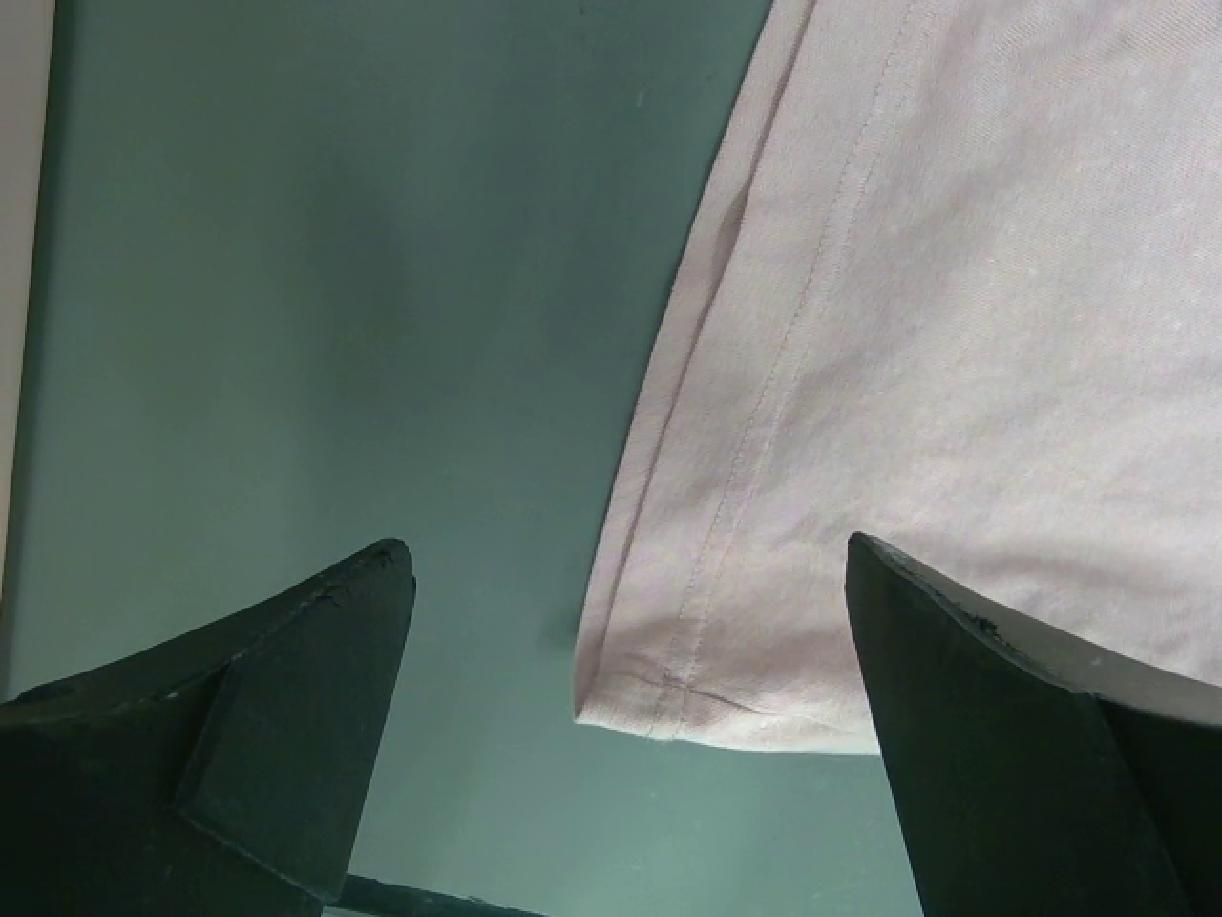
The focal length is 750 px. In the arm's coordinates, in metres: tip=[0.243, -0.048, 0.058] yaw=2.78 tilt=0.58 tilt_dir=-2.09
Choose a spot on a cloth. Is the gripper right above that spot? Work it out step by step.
Cloth: pixel (940, 339)
Where the gripper would land: (610, 483)
Gap right in the image ≈ 0.081 m
Gap up in the image ≈ 0.036 m
Image right, in the arm's axes = (cos(yaw), sin(yaw)) = (cos(2.78), sin(2.78)) = (-0.935, 0.354)
Image up, in the arm's axes = (-sin(yaw), cos(yaw)) = (-0.354, -0.935)
Move = gap right × image right + gap up × image up = 0.081 × (-0.935, 0.354) + 0.036 × (-0.354, -0.935) = (-0.088, -0.005) m
Target = tip + move = (0.243, -0.048) + (-0.088, -0.005) = (0.155, -0.053) m
Distance to move = √((-0.088)² + (-0.005)²) = 0.088 m
Lined up (within 0.02 m)? 0.088 ≥ 0.02, so no
